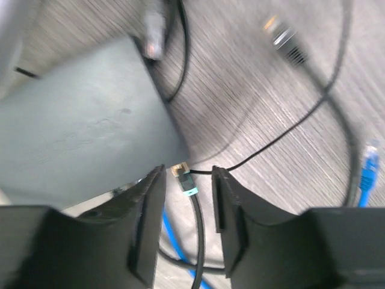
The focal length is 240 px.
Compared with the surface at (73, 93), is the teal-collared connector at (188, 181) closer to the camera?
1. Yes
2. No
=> 2
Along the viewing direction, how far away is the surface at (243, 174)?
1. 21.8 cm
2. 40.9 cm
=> 1
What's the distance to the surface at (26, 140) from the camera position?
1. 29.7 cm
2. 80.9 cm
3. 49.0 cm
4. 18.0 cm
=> 4
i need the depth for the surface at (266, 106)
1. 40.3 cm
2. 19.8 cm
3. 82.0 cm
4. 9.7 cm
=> 2
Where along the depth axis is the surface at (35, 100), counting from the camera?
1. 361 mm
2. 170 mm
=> 2
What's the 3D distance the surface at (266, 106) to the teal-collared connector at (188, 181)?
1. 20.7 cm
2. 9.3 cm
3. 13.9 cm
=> 2
